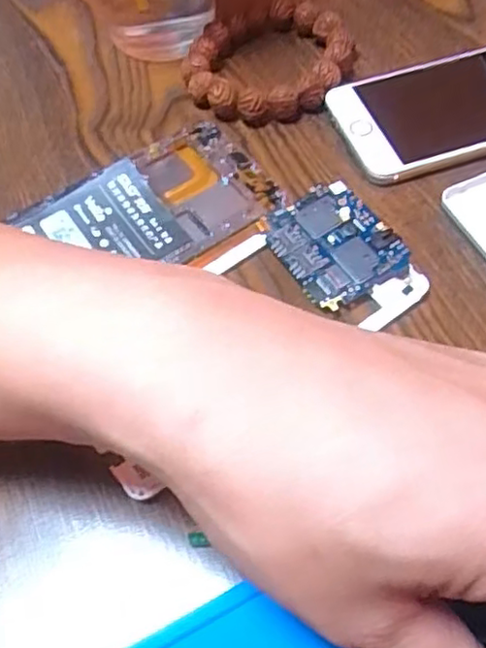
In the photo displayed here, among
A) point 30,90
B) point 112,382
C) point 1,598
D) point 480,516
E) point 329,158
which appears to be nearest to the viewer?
point 480,516

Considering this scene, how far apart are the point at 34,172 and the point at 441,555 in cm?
26.0

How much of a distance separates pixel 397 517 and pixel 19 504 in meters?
0.147

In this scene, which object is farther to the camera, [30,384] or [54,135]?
[54,135]

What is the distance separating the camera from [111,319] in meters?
0.164

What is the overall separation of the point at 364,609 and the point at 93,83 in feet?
1.001

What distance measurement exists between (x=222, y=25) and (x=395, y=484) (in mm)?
289

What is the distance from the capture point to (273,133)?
32.8 centimetres

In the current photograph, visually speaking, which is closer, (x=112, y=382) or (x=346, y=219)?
(x=112, y=382)

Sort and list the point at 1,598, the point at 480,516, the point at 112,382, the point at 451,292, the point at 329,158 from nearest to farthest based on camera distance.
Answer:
the point at 480,516 < the point at 112,382 < the point at 1,598 < the point at 451,292 < the point at 329,158

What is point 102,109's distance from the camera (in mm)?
346

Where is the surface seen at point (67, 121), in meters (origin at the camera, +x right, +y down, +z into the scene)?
(-0.088, -0.101, 0.345)

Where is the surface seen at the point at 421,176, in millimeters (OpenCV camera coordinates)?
(82, -67, 305)

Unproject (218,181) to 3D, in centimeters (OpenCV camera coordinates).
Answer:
(-1.1, -6.4, 30.7)

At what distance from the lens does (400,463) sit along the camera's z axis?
0.457 feet

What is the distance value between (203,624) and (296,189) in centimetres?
18.4

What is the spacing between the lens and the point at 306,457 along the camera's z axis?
0.471 feet

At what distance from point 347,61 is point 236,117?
6.6cm

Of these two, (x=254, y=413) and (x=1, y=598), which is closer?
(x=254, y=413)

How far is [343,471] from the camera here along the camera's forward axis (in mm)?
141

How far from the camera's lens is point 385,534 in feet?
0.448

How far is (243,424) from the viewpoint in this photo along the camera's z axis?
5.86 inches

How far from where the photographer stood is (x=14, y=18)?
1.304 ft
